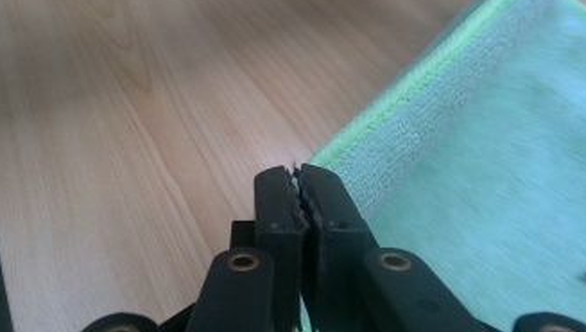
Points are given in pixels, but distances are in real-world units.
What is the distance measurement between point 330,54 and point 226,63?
0.062 m

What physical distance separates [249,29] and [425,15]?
0.358ft

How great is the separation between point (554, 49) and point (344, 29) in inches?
4.62

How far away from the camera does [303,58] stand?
0.764 feet

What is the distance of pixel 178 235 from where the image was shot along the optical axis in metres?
0.176

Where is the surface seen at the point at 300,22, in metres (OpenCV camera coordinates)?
(0.004, -0.091, 0.250)

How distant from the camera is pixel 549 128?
20.5cm

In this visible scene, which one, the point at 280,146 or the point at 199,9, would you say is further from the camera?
the point at 199,9

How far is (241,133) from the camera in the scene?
0.206m

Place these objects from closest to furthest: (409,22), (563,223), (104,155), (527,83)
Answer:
(563,223) < (104,155) < (527,83) < (409,22)

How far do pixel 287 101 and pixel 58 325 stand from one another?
0.154 meters

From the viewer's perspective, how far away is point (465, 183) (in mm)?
189

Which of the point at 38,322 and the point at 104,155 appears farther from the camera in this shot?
the point at 104,155

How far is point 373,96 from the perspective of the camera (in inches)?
8.57

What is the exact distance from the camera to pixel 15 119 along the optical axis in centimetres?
21.5

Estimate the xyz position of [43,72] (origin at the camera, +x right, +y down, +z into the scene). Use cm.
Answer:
(-15.7, -5.9, 23.3)

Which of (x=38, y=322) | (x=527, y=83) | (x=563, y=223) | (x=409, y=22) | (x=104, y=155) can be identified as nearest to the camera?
(x=38, y=322)

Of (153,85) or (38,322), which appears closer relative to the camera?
(38,322)

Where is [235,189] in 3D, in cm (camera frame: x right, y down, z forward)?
(-2.8, 1.1, 18.8)

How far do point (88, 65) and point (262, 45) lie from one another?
0.360ft

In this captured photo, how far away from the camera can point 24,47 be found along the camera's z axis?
24.6 centimetres

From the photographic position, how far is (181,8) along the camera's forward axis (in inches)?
10.26

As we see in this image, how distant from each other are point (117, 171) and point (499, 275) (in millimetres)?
183
